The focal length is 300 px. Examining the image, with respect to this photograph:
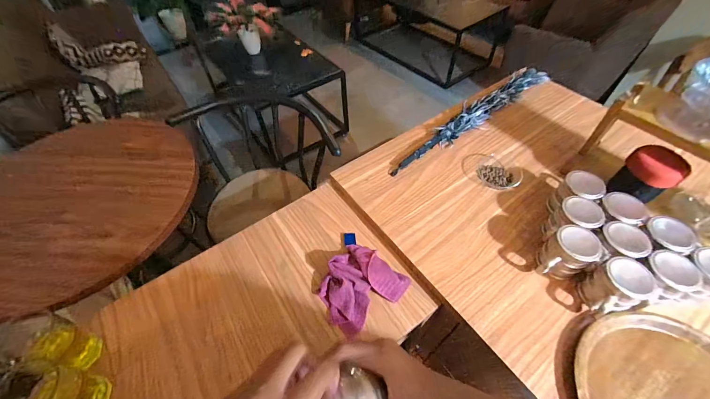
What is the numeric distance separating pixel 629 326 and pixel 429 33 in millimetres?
2629

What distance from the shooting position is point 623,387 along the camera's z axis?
1.532ft

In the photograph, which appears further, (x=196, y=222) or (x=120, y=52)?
(x=120, y=52)

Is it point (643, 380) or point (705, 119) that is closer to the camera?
point (643, 380)

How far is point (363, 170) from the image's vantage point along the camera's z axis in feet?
2.485

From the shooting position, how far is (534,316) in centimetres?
53.8

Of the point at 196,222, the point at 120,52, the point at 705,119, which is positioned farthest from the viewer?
the point at 120,52

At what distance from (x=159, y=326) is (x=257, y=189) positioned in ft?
1.815

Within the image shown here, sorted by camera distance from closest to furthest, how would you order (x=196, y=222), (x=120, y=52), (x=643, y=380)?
(x=643, y=380) < (x=196, y=222) < (x=120, y=52)

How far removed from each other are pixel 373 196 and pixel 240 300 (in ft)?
1.192

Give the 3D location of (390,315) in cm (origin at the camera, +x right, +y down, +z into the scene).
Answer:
(6.9, 22.5, 57.6)

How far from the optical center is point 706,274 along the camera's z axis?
481 millimetres

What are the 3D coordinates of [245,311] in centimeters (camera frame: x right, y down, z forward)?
(-21.8, 22.2, 59.3)

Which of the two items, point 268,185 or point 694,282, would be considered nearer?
point 694,282

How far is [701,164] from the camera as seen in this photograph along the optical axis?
1.772ft

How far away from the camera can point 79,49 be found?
6.241ft

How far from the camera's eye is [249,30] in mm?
1941

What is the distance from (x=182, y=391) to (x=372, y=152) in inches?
25.34

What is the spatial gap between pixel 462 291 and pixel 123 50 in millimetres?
2448

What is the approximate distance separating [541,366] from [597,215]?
295mm

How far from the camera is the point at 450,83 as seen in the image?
251.0 centimetres

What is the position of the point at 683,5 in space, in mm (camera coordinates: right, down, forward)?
(1917, -1133, 1744)

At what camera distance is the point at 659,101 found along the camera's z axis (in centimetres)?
56.7
